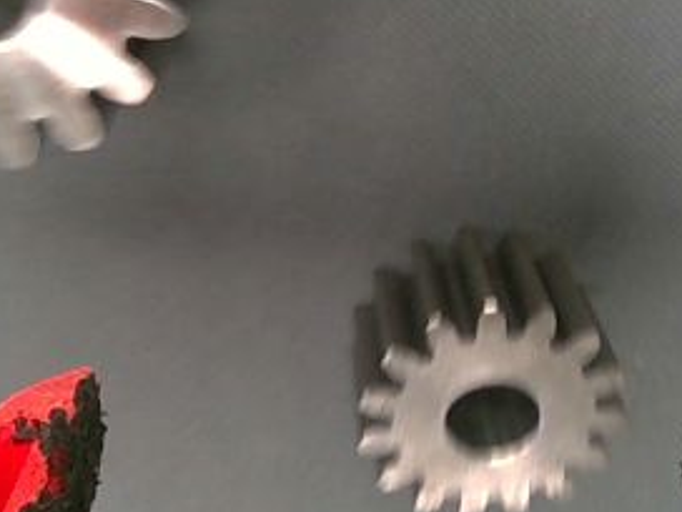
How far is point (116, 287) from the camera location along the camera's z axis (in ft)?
0.569

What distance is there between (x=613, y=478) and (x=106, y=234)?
111 mm

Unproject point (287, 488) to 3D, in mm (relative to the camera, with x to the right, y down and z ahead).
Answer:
(-11, 46, 200)

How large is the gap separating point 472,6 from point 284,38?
0.030 metres

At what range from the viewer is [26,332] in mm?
178

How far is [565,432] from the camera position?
16.3cm

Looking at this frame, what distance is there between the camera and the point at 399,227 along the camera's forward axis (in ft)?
0.557

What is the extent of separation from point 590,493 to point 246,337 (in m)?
0.078

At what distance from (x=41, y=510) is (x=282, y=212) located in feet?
0.312

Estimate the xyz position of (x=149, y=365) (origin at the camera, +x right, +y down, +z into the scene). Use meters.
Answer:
(-0.036, 0.020, 0.182)

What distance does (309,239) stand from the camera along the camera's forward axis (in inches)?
6.70

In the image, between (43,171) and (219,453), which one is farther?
(219,453)

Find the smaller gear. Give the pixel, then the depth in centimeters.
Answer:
[492,380], 15.7 centimeters

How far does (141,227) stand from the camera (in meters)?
0.168

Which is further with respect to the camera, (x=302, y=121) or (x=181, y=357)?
(x=181, y=357)

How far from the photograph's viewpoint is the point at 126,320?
0.177m

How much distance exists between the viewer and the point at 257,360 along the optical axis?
7.19 inches

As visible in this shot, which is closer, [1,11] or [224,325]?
[1,11]
